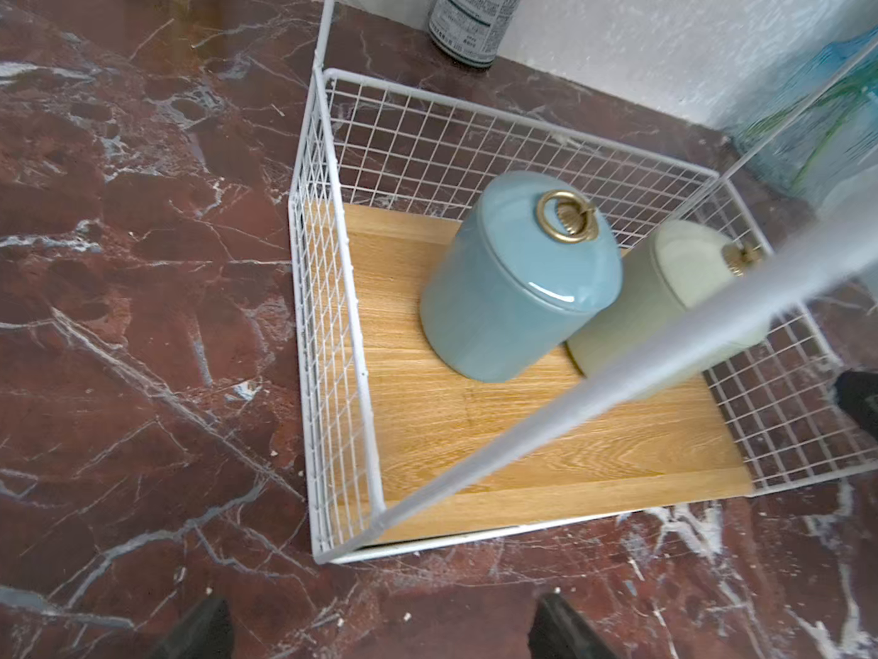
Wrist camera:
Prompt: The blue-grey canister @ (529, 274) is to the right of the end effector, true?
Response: Yes

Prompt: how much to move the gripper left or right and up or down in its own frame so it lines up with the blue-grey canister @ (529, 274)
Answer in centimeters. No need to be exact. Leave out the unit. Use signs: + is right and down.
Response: [6, -4]

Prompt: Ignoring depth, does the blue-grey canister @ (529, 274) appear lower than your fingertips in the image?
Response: No

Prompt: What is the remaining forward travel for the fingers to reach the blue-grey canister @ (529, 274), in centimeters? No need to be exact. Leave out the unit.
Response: 11

